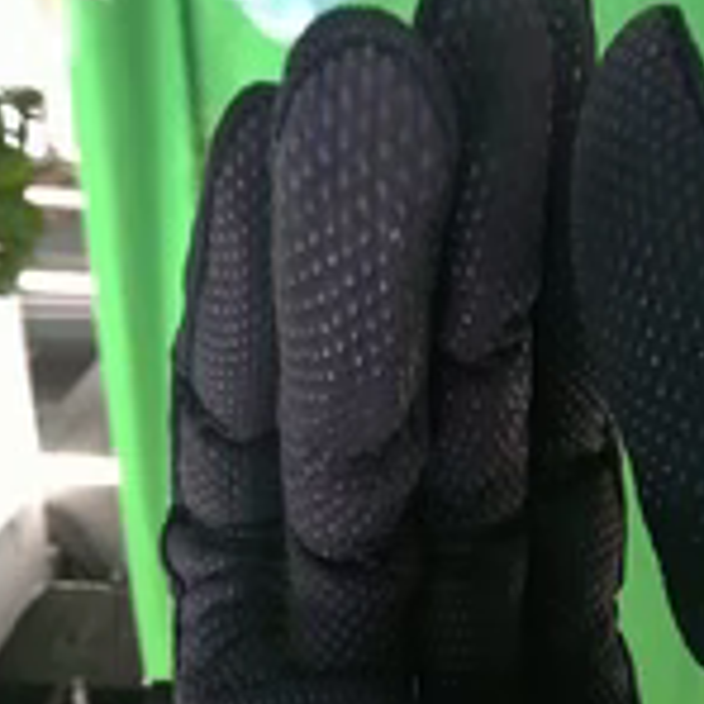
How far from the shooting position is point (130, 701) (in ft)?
8.924

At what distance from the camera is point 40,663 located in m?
2.974

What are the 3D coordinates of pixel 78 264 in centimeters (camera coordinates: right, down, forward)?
(-169.2, -30.7, 349.8)

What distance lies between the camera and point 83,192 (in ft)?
3.823

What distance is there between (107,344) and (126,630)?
214.8cm

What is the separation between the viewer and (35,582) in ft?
11.308

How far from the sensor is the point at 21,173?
2566 millimetres

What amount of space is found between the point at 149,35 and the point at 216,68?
0.459 ft

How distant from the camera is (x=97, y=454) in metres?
3.463

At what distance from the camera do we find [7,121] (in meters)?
2.539

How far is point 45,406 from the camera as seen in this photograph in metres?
3.638

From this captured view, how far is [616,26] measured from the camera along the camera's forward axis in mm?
1035

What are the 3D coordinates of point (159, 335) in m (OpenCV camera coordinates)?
(-0.432, -0.021, 1.255)

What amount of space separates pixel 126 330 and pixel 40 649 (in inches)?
92.94

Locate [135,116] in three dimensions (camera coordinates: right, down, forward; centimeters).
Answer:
(-44.6, -27.5, 116.1)
